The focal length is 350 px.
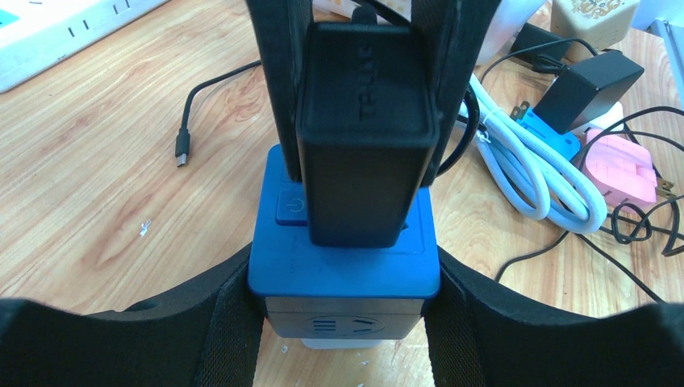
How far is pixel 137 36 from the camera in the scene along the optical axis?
0.952ft

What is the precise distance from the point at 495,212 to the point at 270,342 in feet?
0.551

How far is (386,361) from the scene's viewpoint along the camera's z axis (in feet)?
0.571

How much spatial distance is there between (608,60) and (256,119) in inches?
10.83

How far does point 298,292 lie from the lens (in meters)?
0.098

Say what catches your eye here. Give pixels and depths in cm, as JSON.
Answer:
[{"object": "black plug", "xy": [367, 130], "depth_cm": 6.2}]

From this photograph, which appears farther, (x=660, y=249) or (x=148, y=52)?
(x=148, y=52)

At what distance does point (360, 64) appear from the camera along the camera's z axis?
2.72 inches

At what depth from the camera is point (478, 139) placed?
0.256m

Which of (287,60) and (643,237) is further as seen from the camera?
(643,237)

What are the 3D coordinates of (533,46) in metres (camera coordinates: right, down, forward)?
(0.185, -0.150, 0.344)

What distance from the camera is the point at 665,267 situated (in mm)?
236

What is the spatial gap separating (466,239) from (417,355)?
81mm

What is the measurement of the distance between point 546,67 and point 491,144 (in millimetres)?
150

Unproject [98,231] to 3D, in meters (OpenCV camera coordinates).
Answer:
(-0.137, 0.019, 0.189)

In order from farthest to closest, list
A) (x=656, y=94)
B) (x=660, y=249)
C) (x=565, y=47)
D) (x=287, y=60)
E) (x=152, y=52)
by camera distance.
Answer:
(x=656, y=94), (x=565, y=47), (x=152, y=52), (x=660, y=249), (x=287, y=60)

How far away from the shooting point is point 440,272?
4.18 inches

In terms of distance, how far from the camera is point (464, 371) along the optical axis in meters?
0.088
